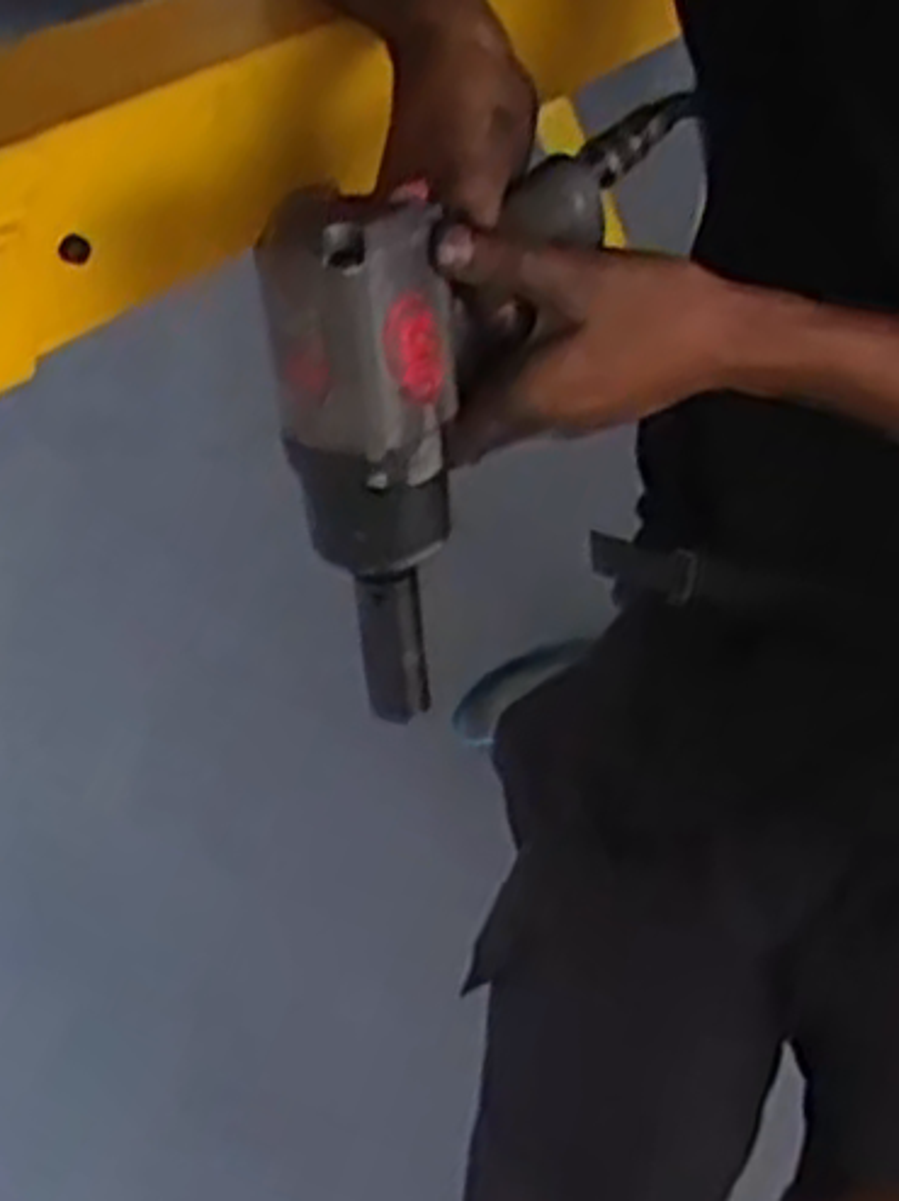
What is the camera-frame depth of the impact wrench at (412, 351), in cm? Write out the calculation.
Opposite edges: (666, 97), (384, 721)
True span parallel to the image plane ≈ 31.4 cm
Span in the image = √((666 − 384)² + (721 − 97)²) = 685 px
Focal length ≈ 1610 px
Distance = focal length × true span ÷ span in the image = 1610 × 31.4 ÷ 685 = 73.8 cm
